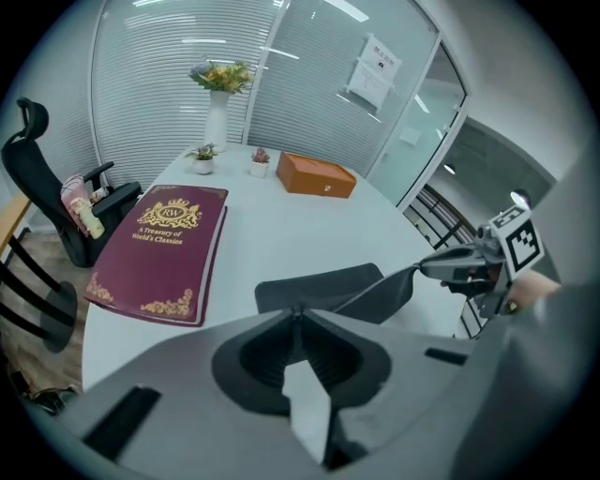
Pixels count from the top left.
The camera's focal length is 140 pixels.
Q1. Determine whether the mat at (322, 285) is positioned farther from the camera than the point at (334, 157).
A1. no

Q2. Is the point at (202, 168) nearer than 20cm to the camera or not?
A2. no

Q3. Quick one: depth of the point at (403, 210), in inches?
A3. 71.8

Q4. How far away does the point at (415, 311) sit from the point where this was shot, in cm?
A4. 23.4

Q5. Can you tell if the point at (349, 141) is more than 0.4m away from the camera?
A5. yes

